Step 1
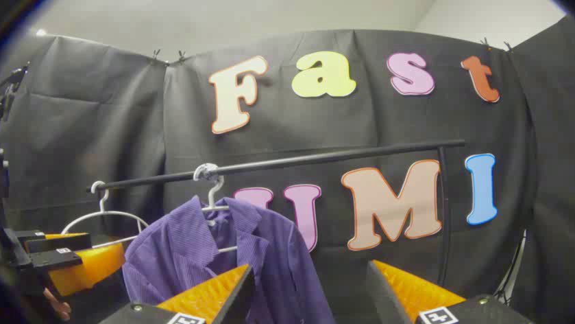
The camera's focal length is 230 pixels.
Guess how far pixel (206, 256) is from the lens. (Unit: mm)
328
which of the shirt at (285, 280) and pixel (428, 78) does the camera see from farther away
pixel (428, 78)
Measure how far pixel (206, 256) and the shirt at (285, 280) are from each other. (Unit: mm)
206
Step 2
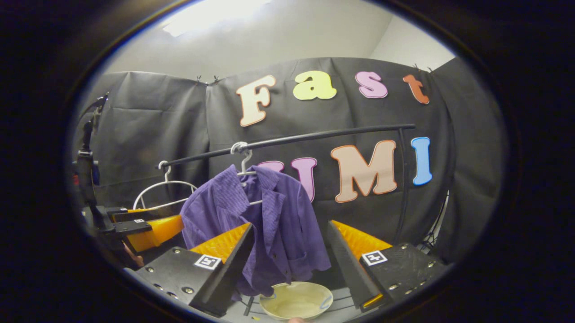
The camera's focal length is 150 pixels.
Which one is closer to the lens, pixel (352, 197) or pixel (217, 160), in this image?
pixel (352, 197)
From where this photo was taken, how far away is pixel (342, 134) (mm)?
349
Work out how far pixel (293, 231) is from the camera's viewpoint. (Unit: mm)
423
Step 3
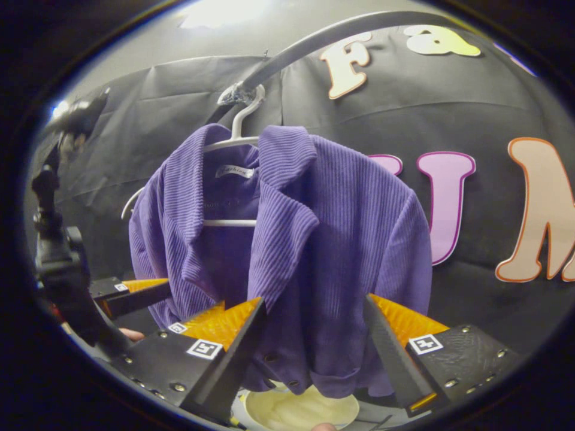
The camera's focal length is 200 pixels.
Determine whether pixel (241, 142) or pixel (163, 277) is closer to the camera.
pixel (241, 142)
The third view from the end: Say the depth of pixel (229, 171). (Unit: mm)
399
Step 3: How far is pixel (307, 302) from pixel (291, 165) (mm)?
148
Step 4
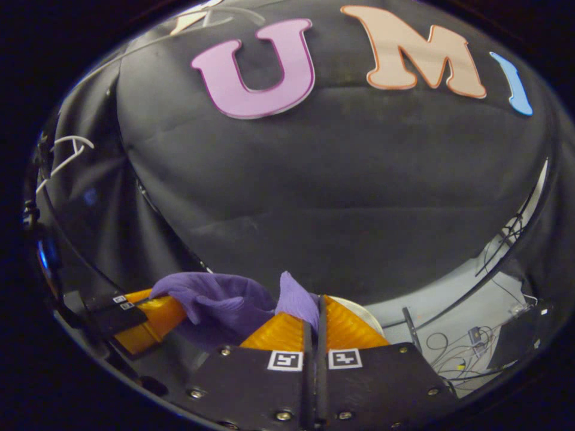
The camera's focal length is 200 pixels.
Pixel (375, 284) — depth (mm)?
677
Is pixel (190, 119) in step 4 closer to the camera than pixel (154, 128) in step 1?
yes
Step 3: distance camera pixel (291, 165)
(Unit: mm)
144
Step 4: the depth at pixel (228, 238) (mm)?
620
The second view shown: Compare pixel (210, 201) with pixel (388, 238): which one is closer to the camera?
pixel (210, 201)
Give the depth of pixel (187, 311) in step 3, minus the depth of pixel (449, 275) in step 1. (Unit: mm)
-372
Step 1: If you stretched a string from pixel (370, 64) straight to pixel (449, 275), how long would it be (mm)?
984
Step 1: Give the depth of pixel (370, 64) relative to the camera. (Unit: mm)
748
